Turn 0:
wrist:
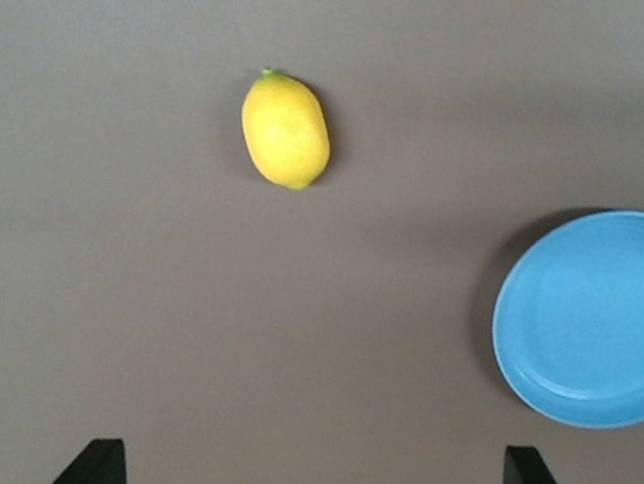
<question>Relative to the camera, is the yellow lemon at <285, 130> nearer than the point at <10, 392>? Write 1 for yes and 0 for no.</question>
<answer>1</answer>
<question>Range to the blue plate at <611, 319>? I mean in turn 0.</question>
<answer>55 cm</answer>
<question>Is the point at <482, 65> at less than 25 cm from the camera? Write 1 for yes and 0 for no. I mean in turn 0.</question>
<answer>0</answer>
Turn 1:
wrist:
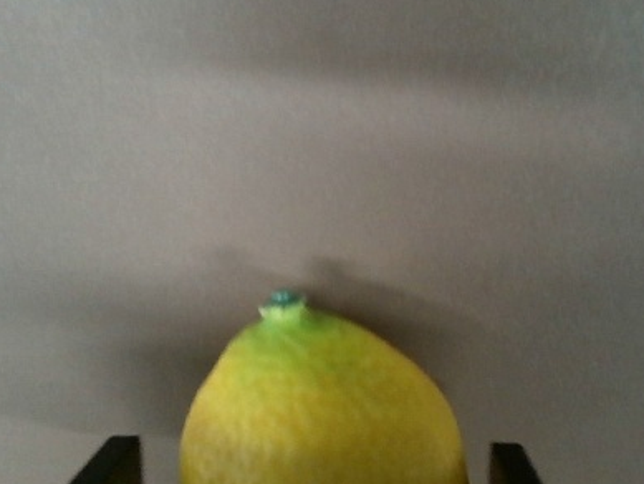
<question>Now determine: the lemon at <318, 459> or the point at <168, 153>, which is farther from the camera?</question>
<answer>The point at <168, 153></answer>
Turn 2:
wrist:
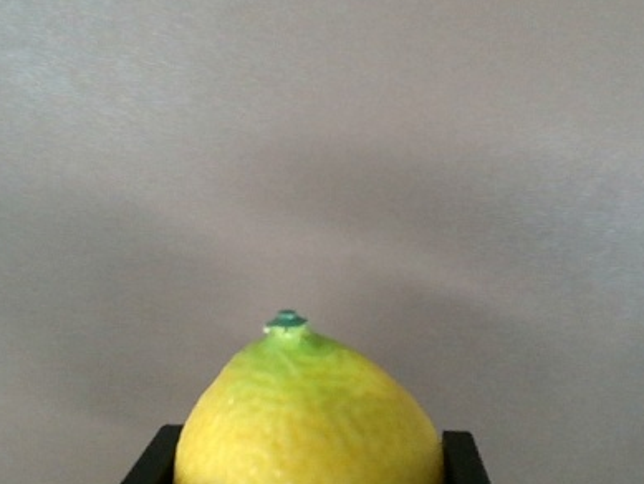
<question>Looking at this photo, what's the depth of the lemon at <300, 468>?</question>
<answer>12 cm</answer>
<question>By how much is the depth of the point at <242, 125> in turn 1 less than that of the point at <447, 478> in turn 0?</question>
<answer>47 cm</answer>
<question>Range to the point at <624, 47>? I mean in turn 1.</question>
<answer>13 cm</answer>
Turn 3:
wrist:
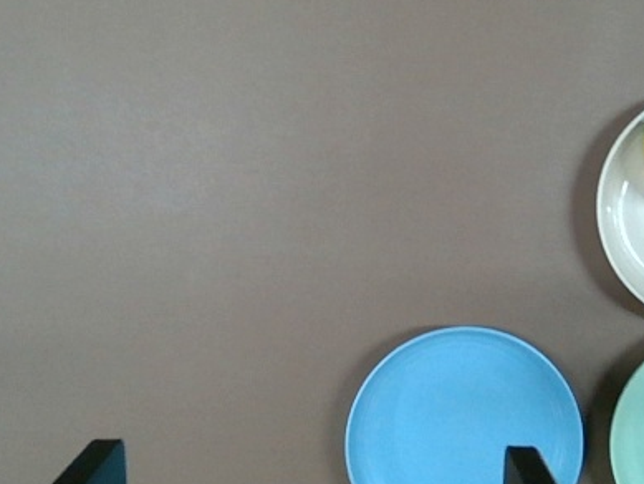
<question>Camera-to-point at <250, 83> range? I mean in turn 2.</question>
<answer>25 cm</answer>
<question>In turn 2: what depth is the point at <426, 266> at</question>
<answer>26 cm</answer>
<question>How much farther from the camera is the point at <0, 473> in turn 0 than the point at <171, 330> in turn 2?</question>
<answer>39 cm</answer>
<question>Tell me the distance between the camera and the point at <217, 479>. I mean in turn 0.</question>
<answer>64 cm</answer>
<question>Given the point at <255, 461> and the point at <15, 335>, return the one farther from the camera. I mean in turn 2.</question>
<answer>The point at <15, 335></answer>
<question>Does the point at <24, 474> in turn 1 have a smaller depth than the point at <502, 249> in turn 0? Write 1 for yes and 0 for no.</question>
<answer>1</answer>
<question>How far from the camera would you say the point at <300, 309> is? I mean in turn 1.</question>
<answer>13 cm</answer>
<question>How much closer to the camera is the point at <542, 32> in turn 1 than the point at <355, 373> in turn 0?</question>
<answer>46 cm</answer>
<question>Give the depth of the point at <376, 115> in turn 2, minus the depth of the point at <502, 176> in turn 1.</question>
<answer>11 cm</answer>
